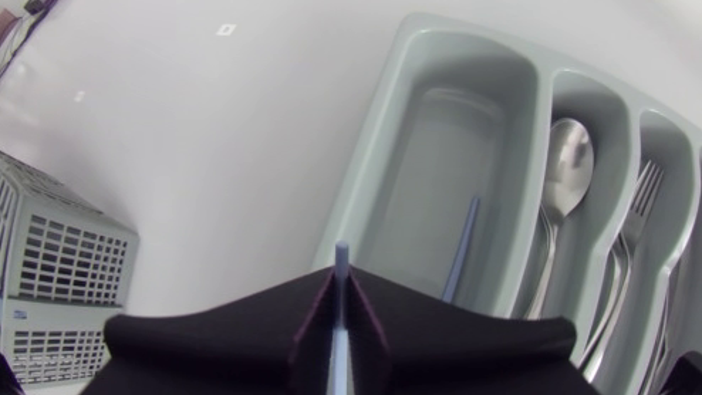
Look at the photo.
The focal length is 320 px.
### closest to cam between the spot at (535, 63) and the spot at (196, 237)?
The spot at (535, 63), by the look of it.

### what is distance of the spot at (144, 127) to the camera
Maybe 252 millimeters.

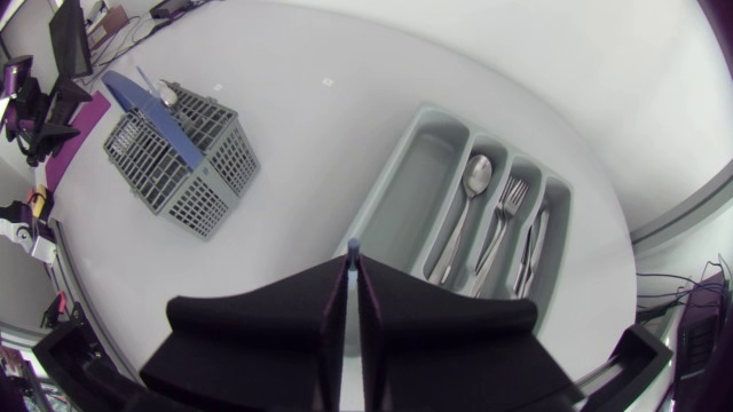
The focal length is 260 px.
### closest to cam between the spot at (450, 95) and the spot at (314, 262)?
The spot at (314, 262), by the look of it.

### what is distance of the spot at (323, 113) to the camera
Maybe 420 millimeters.

